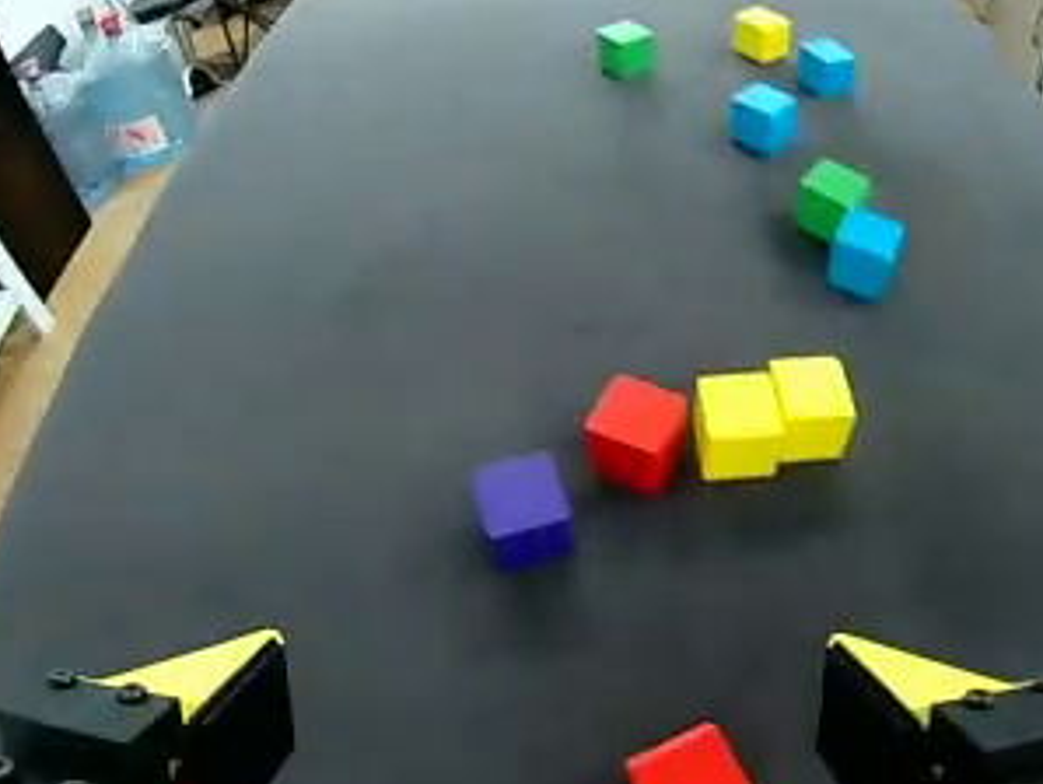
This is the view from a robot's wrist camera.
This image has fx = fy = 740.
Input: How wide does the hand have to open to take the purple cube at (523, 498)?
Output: 32 mm
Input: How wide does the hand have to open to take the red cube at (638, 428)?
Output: 36 mm
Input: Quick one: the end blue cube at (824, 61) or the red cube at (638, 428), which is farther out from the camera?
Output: the end blue cube
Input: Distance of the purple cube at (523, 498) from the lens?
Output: 265 mm
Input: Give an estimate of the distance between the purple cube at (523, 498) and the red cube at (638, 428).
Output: 52 mm
